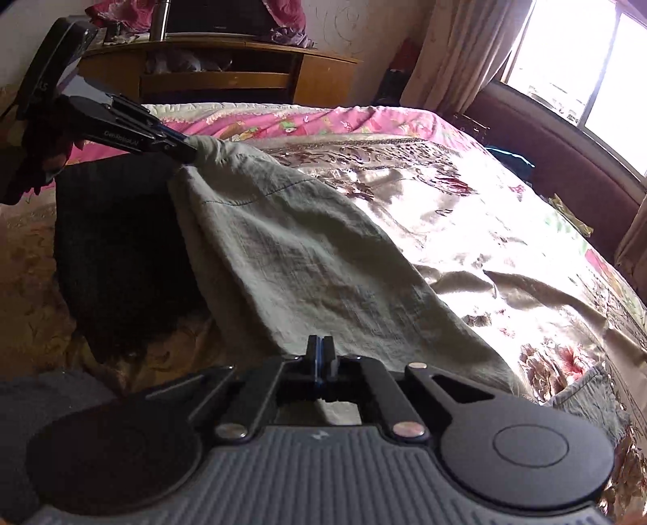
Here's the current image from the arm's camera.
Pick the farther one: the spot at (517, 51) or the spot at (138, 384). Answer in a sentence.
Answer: That's the spot at (517, 51).
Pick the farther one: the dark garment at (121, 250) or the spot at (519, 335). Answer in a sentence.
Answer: That's the spot at (519, 335).
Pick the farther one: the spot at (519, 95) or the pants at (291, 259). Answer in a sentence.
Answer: That's the spot at (519, 95).
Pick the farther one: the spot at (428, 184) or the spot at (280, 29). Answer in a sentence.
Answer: That's the spot at (280, 29).
